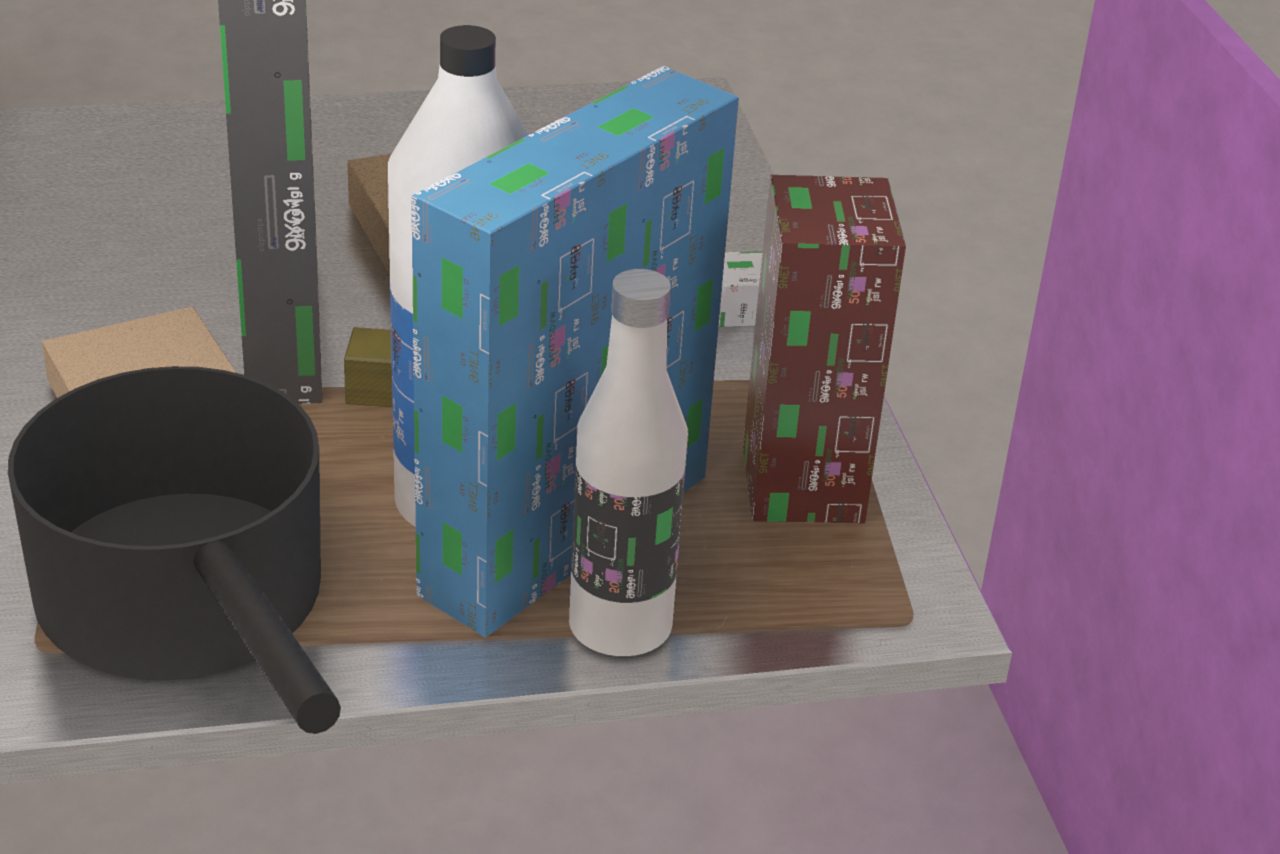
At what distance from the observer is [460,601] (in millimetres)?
1213

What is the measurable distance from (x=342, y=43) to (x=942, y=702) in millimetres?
1667

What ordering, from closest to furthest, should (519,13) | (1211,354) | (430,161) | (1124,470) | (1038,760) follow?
(430,161), (1211,354), (1124,470), (1038,760), (519,13)

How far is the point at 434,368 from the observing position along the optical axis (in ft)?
3.72

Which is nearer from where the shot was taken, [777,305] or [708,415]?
[777,305]

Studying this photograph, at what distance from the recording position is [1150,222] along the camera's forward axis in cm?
177.0

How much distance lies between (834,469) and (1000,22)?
7.992 ft

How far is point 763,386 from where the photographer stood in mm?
1268

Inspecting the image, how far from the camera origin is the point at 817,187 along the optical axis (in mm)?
1246

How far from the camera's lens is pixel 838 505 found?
1.31 m

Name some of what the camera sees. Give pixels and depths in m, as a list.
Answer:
- box [821, 346]: 1.237 m
- pot [172, 490]: 1.297 m

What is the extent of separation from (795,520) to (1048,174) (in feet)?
6.42

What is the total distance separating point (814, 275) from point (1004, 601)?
41.00 inches

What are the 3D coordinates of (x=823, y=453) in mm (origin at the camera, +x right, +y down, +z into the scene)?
(111, 16, 1284)

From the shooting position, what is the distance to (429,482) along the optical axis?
118.2 cm

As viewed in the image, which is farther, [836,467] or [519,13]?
[519,13]

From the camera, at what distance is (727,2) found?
3.58 metres

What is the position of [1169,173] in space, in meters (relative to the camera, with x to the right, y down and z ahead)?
(0.431, -0.206, 1.728)
